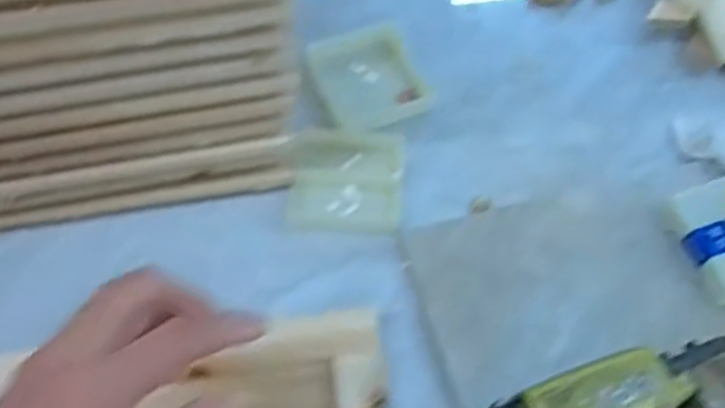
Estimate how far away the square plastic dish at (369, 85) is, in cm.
52.9
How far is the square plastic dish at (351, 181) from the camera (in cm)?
48.9
